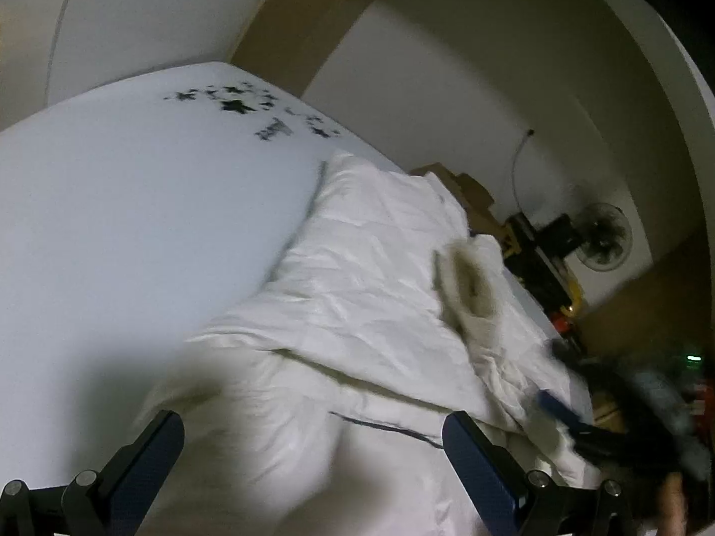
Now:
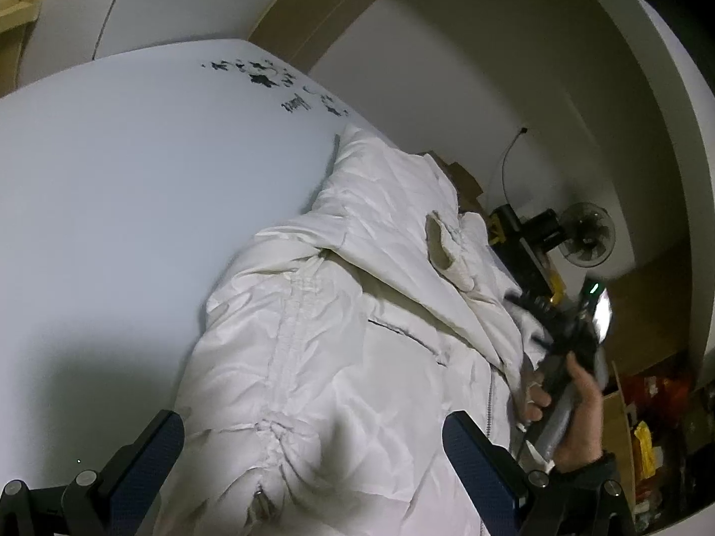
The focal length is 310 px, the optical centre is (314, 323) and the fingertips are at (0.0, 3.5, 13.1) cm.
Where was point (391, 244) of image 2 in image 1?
[371, 323]
